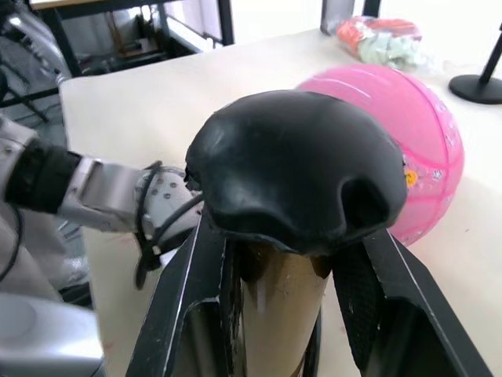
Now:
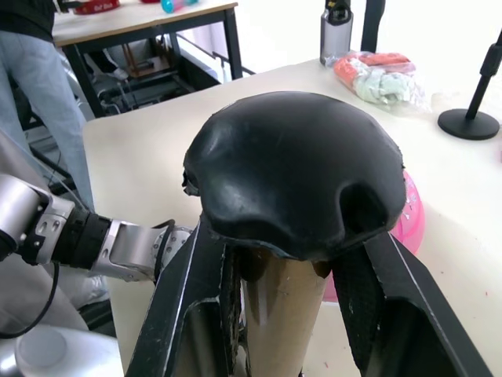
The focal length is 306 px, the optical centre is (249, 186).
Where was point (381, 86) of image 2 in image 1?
[389, 48]
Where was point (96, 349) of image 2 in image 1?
[72, 322]
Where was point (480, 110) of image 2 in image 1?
[494, 76]
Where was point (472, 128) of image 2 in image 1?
[486, 92]
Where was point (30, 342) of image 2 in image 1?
out of view
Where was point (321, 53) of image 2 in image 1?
[323, 20]
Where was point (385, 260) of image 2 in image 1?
on the gripper
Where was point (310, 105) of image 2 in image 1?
on the gripper
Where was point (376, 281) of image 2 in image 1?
on the gripper
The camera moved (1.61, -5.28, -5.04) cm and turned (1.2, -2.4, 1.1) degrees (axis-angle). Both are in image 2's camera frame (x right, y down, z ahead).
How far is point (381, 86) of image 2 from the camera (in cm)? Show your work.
In image 1: (389, 48)
Lens distortion: small
With the camera's turn undone = (389, 48) rotated by (-1.2, 2.4, -1.1) degrees = (401, 50)
Parallax in y = 50 - 86 = -36 px
Pixels from centre = 50 - 186 = -136 px
Depth = (focal length · move down - pixels from centre · move ahead) / parallax = (306 · (-5.28) - (-136) · (-5.04)) / (-36) = (-1615.68 - 685.44) / (-36) = -2301.12 / (-36) = 63.9 cm
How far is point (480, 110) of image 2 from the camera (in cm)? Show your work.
In image 1: (494, 76)
Lens distortion: too large to triangulate
Estimated depth ≈ 60.8 cm
